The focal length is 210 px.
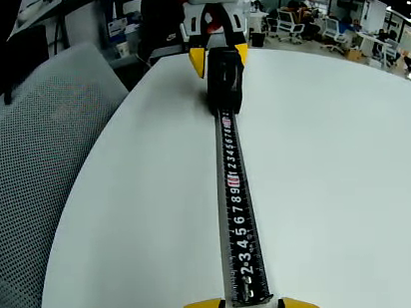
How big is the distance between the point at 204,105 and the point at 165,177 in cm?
14.8

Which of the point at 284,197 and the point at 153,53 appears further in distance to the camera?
the point at 153,53

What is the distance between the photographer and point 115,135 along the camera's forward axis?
0.929 ft

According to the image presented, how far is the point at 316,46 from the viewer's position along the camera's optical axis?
11.485ft

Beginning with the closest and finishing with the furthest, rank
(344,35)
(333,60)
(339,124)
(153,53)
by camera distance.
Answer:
(339,124) → (333,60) → (153,53) → (344,35)

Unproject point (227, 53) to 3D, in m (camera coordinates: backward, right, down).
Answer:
(-0.255, 0.021, -0.133)

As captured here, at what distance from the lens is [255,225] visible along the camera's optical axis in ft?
0.48

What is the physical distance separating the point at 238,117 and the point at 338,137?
13.4cm

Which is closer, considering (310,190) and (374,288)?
(374,288)

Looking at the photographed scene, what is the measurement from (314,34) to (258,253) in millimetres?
4722

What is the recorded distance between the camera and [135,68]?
1.10 metres

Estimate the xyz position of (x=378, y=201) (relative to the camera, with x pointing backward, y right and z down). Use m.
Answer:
(-0.155, 0.171, 0.041)

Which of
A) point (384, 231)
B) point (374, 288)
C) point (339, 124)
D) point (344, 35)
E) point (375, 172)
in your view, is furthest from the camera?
point (344, 35)

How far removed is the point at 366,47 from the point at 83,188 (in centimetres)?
500.4

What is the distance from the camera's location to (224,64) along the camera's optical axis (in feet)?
0.84

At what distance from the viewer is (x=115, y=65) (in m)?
1.06

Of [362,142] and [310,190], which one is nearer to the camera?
[310,190]

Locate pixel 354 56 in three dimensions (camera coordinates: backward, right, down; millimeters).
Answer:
(-3101, 2715, -2132)

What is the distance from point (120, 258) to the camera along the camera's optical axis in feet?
0.48

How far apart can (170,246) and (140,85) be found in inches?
14.49

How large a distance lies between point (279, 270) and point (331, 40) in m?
4.75

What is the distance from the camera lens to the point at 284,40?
3686 millimetres

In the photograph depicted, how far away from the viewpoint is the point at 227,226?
146 millimetres
